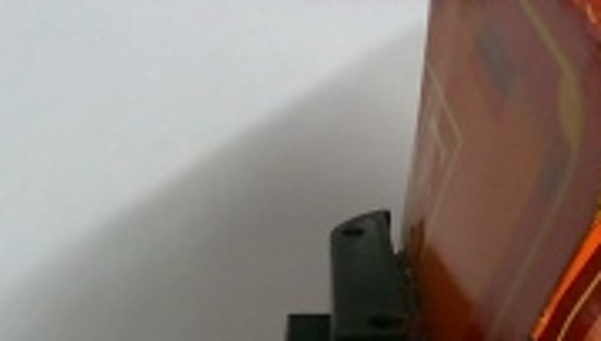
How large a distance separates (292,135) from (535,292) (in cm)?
20.8

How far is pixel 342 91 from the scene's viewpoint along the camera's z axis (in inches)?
11.19

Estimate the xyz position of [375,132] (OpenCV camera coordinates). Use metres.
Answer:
(0.028, -0.014, 0.273)

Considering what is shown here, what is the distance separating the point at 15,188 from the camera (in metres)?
0.232

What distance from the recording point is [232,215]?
0.783 ft

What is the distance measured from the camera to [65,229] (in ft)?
0.740

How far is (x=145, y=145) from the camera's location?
25.2 centimetres

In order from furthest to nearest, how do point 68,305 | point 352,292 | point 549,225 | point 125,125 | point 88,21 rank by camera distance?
point 88,21 → point 125,125 → point 68,305 → point 352,292 → point 549,225

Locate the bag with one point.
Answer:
(555, 122)

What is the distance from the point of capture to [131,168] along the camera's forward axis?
0.803 feet

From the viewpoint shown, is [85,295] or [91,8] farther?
[91,8]

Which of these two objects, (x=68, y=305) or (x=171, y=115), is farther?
(x=171, y=115)

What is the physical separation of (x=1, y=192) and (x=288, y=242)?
91mm

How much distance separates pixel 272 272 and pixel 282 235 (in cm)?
1.5

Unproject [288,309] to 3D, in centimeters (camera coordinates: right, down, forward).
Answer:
(-0.4, 4.2, 21.9)

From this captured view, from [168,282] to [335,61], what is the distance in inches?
4.76

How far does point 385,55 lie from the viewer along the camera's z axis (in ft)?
0.993

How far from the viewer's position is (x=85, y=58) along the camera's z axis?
0.275 metres
